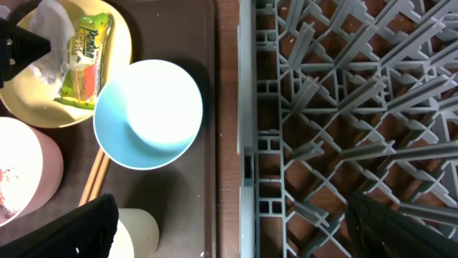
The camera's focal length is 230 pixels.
What planar nudge makes the fingers point straight at the snack wrapper at pixel x=83, y=58?
Answer: 19.0 centimeters left; 2.9 centimeters up
For the yellow plate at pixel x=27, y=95, what's the left/right correction for the gripper?
Answer: 26.8 centimeters left
The gripper tips — how far from the light blue bowl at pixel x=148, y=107?
Answer: 22.5 centimeters
Measure the sideways offset of the chopstick at pixel x=99, y=168 from the jaws.
Answer: 15.5 centimeters left
How far is the yellow plate beyond where the jaws currently end, along the gripper axis?
Answer: 22.4 centimeters
